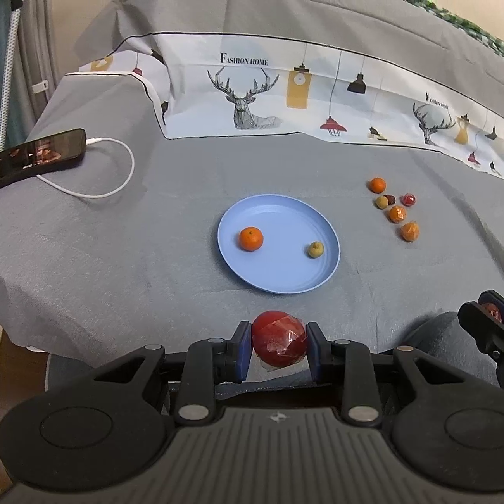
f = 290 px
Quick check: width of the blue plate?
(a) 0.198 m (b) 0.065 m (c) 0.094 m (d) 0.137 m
(a)
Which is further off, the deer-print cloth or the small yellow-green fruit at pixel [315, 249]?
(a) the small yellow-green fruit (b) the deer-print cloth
(b)
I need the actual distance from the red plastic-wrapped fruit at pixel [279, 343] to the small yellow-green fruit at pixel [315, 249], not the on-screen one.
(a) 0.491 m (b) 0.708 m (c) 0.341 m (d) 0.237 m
(c)
